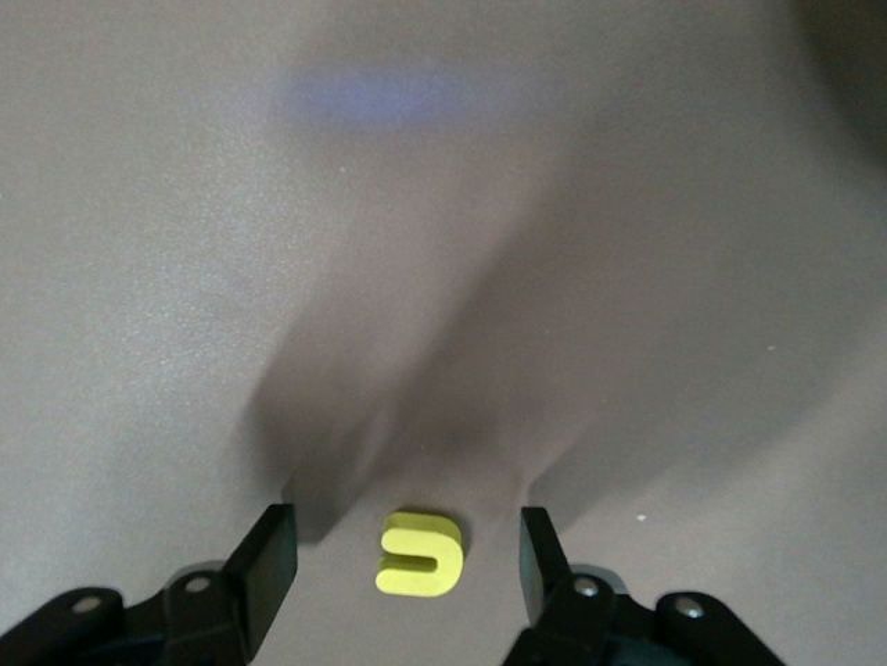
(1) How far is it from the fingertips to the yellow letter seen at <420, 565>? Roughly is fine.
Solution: 1 centimeter
